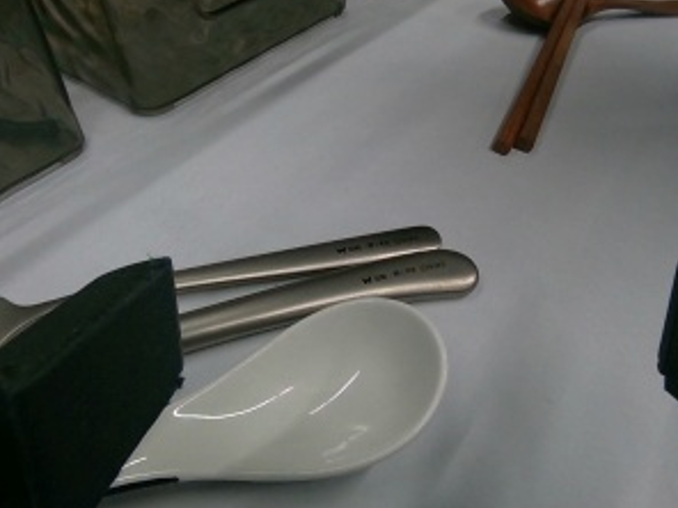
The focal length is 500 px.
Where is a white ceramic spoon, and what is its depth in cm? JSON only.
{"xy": [330, 397], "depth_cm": 12.7}
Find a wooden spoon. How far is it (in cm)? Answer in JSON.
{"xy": [532, 3], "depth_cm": 29.4}
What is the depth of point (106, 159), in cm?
19.1
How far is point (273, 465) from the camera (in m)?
0.114
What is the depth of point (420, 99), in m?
0.241
